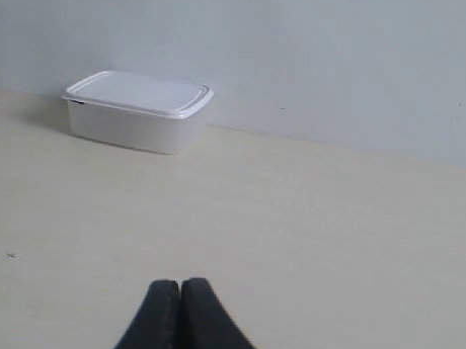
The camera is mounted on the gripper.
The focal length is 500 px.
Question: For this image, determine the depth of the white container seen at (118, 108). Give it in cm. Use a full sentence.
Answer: The range from the camera to the white container seen at (118, 108) is 64.7 cm.

